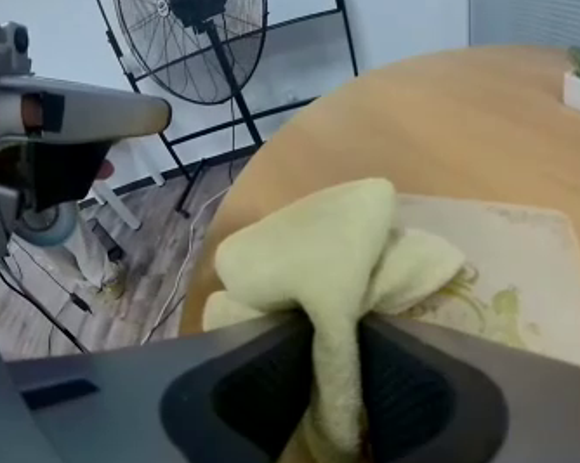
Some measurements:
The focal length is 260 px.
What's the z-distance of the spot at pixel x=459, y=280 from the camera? 0.113 m
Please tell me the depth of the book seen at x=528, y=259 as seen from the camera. 0.101 m
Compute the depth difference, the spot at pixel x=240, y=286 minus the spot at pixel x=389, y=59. -1.101 m
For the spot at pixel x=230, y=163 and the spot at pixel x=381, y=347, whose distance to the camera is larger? the spot at pixel x=230, y=163
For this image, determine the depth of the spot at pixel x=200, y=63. 0.908 m
